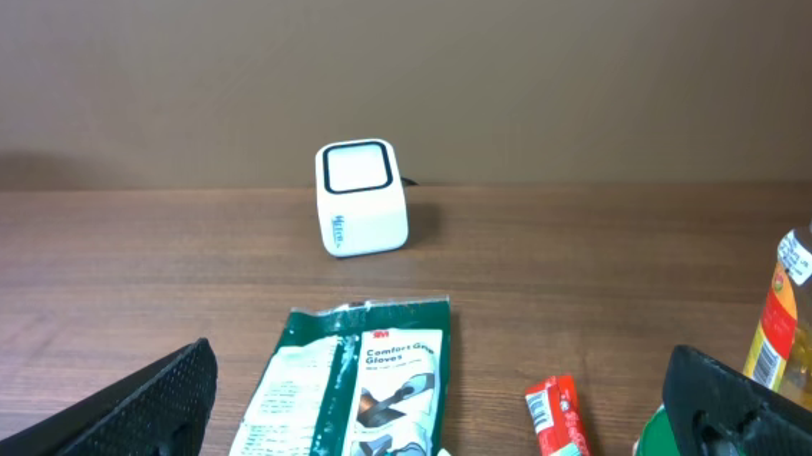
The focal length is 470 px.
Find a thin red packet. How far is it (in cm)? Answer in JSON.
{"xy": [551, 397], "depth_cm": 28.7}
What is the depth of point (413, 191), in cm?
62.2
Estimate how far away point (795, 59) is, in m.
0.529
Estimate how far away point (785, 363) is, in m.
0.236
